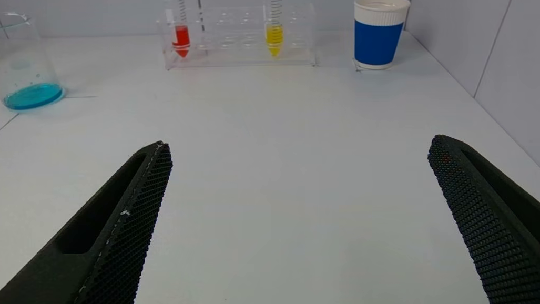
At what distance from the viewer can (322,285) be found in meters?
0.228

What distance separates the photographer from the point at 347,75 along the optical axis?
50.0cm

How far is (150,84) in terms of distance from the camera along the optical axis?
1.621 feet

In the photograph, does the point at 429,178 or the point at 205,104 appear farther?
the point at 205,104

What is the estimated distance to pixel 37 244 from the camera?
10.43 inches

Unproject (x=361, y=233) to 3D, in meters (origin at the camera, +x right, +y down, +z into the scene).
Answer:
(0.071, 0.063, 0.263)

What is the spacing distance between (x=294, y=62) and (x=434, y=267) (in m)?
0.383

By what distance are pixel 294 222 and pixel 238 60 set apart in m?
0.349

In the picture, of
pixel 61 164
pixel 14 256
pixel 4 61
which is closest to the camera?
pixel 14 256

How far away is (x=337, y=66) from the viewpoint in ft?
1.725

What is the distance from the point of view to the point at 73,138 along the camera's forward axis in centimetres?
38.7

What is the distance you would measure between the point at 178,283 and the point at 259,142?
17.5cm

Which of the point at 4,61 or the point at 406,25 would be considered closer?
the point at 4,61

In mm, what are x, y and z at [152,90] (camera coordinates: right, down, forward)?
(-163, -84, 478)

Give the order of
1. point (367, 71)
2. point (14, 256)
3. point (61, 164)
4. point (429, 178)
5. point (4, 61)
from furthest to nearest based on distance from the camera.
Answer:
1. point (367, 71)
2. point (4, 61)
3. point (61, 164)
4. point (429, 178)
5. point (14, 256)

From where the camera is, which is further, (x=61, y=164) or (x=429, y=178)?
(x=61, y=164)

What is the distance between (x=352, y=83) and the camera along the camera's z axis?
0.476m

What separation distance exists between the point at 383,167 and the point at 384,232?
8.2 centimetres

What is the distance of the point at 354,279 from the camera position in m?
0.231

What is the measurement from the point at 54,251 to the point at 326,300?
0.183m

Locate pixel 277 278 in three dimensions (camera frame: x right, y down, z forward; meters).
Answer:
(0.006, 0.088, 0.234)

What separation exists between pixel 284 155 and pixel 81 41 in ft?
1.775

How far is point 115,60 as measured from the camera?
0.577m
